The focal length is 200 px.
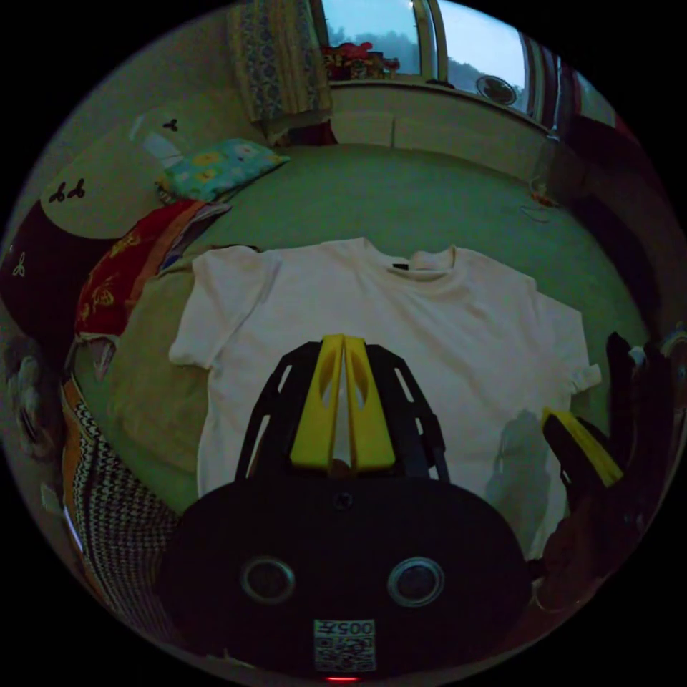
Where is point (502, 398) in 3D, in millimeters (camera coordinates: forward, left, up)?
(333, -313, -100)

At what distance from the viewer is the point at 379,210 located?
62.8 cm

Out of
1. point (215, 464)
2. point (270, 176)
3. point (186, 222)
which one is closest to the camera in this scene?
point (215, 464)

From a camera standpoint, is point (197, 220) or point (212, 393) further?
point (197, 220)

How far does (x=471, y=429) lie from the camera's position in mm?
321

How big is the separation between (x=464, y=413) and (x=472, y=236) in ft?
1.931

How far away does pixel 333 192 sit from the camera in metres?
0.733

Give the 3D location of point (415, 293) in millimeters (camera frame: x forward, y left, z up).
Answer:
(444, -157, 132)

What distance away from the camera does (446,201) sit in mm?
661

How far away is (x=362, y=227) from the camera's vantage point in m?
0.579

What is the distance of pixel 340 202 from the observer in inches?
26.63

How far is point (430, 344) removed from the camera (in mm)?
397

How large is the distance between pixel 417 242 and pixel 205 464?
2.594 ft

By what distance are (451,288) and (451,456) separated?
0.371 metres

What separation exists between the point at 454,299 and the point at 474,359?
15.3cm

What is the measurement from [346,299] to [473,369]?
315 mm

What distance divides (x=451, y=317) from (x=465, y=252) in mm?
222

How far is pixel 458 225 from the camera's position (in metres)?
0.579

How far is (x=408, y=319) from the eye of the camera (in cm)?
42.3

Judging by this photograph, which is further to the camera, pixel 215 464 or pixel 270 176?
pixel 270 176

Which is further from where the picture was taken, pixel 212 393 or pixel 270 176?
pixel 270 176

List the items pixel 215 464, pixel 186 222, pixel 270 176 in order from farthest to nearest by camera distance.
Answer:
pixel 270 176
pixel 186 222
pixel 215 464

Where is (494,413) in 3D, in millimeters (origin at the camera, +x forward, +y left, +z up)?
(325, -288, -126)
